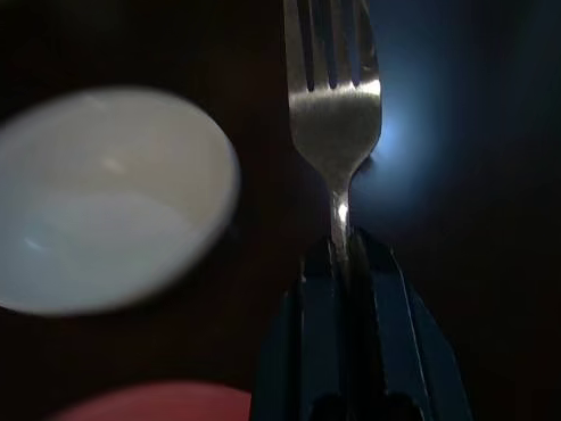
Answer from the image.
Tell me the depth offset from pixel (265, 351) to pixel (337, 52). No need to be exact. Write numbers in words.

forty-one millimetres

Note to self: check how much farther pixel (447, 211) is from the camera than pixel (327, 143). No need to be exact. Write numbers in words.

one hundred sixty-two millimetres

I want to know how far the silver fork at (336, 123) is from the camera. No need to be exact. Write numbers in words.

one hundred eighteen millimetres

Which is farther away in this picture, pixel (339, 311) or pixel (27, 181)?

pixel (27, 181)

